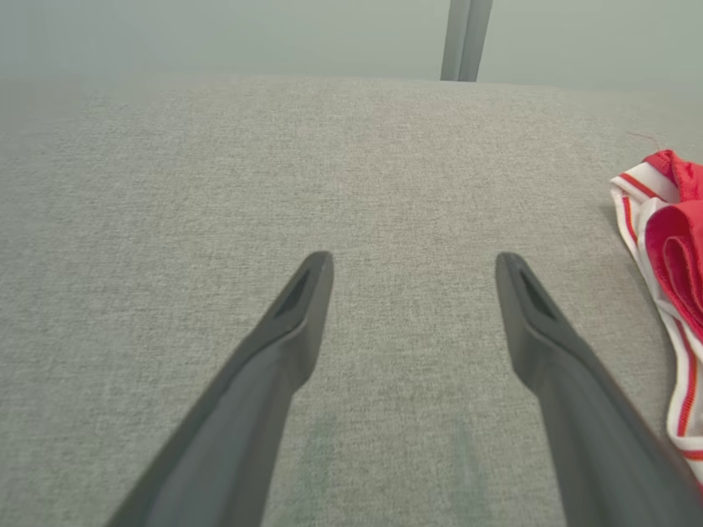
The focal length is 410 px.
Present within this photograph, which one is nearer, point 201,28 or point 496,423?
point 496,423

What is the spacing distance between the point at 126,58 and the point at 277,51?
232 mm

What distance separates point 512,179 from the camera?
0.790ft

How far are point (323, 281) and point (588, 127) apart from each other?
0.986 feet

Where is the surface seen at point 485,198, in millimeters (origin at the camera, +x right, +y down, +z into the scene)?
(79, -38, 228)

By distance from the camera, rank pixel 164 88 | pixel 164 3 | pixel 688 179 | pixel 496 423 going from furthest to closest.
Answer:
1. pixel 164 3
2. pixel 164 88
3. pixel 688 179
4. pixel 496 423

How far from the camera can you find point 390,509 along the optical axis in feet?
0.432

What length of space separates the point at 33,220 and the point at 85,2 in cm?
55.8

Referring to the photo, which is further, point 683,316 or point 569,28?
point 569,28

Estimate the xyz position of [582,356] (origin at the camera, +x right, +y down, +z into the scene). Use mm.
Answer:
(41, 17, 69)

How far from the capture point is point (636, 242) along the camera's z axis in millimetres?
191

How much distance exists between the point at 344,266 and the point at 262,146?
11.9cm

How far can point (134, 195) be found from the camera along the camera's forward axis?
0.764 feet

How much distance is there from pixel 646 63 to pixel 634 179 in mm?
680

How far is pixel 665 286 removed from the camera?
163 millimetres

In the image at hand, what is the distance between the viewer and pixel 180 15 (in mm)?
608

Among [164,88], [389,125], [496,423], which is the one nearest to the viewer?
[496,423]

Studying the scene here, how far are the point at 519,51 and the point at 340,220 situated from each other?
2.065ft

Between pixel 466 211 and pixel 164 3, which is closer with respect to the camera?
pixel 466 211

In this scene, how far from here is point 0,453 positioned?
0.476 ft

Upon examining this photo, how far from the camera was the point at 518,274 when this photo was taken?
3.51 inches

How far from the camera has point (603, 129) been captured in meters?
0.294

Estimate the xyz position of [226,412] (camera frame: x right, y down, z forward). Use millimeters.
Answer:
(-19, 24, 69)
